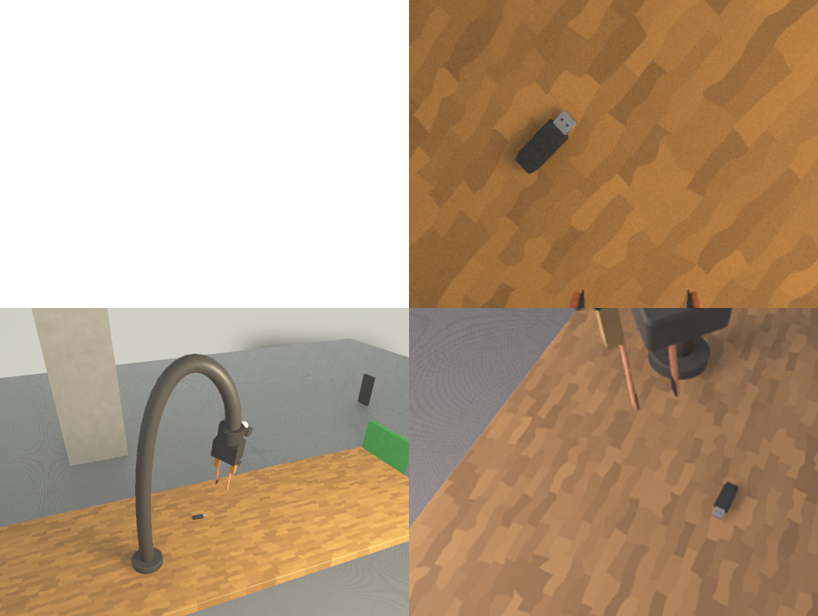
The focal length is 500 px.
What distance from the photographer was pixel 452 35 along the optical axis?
1.160 ft

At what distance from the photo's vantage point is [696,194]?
0.33m

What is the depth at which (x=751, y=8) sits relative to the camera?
306mm

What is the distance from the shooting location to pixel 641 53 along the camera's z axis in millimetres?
325

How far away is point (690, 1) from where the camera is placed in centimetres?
31.3

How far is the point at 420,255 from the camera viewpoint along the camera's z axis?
38.7 cm
